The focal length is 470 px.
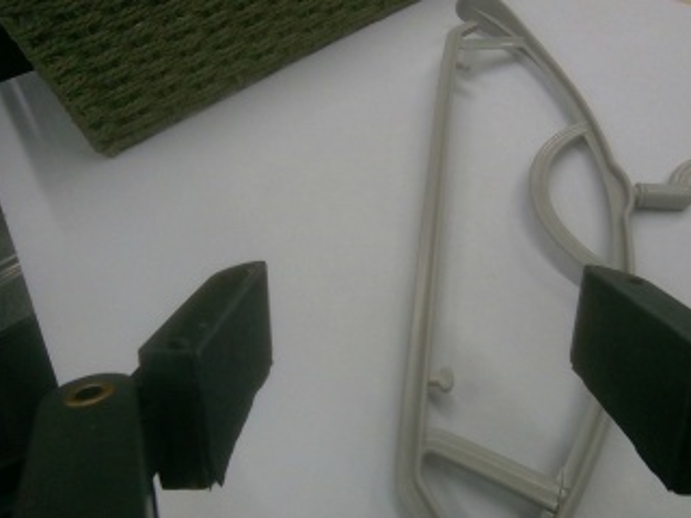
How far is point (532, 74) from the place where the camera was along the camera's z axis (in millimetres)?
323

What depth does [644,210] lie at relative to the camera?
0.766ft

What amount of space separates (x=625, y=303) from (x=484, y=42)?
0.319 metres

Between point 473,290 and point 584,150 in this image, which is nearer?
point 473,290

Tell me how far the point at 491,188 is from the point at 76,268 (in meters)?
0.244

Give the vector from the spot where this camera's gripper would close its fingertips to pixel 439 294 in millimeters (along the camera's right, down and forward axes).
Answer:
(29, 9, 115)

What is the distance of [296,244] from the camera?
0.863ft

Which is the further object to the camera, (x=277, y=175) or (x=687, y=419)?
(x=277, y=175)

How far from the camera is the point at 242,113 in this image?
13.82 inches

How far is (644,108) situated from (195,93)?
0.306m

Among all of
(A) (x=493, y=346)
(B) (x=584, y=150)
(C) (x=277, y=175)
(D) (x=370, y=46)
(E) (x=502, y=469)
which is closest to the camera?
(E) (x=502, y=469)

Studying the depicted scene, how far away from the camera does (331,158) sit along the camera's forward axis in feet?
0.993

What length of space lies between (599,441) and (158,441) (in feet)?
0.536

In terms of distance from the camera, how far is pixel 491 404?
190 millimetres

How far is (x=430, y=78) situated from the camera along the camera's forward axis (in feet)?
1.115

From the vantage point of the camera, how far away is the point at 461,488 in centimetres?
17.3

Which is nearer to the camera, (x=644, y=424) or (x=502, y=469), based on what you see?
(x=644, y=424)

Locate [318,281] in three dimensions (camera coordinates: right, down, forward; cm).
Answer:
(-1.3, 1.2, 24.5)

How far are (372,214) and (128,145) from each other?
0.197 metres

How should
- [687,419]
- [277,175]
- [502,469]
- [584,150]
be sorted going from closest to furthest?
[687,419] → [502,469] → [584,150] → [277,175]

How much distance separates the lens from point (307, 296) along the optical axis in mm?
240

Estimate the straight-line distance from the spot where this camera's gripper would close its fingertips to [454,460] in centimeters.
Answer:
9.9

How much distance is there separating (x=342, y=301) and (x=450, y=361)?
2.42 inches

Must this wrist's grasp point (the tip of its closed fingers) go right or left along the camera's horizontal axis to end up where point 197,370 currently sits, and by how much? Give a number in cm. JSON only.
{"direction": "left", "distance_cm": 3.8}

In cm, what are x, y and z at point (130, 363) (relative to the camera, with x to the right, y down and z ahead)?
(-10.4, 5.1, 23.5)

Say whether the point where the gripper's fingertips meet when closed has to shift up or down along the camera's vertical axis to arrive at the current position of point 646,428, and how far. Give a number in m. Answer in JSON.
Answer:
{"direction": "down", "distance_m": 0.020}

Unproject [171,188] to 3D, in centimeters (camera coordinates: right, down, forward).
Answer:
(-11.2, -4.5, 31.1)
